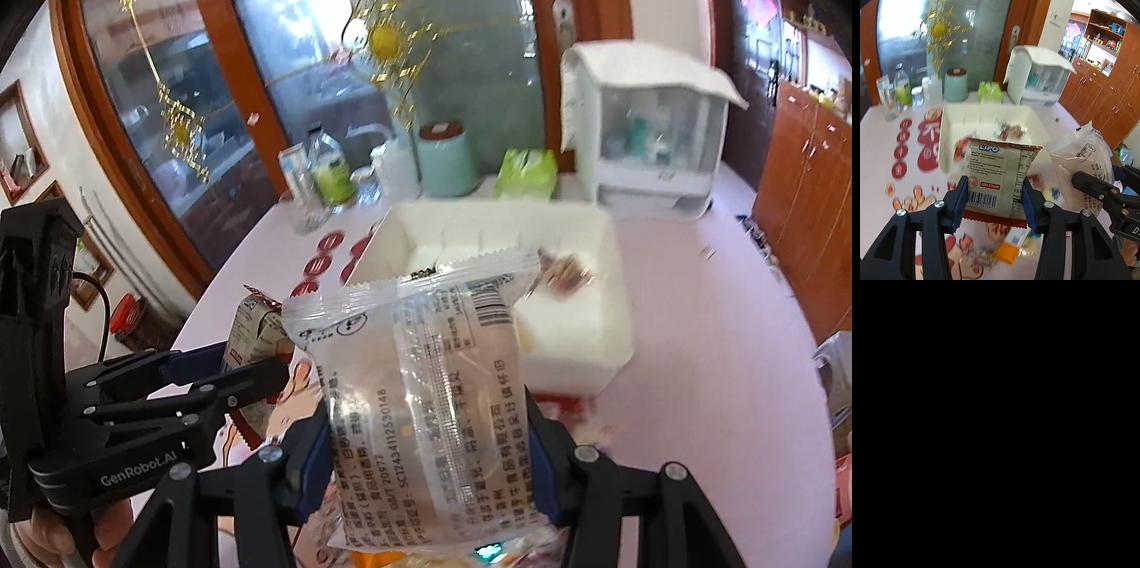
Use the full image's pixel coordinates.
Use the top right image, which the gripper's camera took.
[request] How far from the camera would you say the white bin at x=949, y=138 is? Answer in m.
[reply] 0.414 meters.
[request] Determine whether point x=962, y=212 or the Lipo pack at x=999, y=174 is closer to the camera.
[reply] Point x=962, y=212.
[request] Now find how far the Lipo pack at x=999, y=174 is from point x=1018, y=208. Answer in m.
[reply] 0.034 meters.
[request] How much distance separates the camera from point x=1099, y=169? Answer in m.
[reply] 0.123 meters.
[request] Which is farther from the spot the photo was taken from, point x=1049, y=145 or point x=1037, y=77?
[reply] Point x=1037, y=77.
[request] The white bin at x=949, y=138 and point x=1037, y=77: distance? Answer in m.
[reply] 0.439 meters.
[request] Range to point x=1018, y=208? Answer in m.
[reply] 0.102 meters.
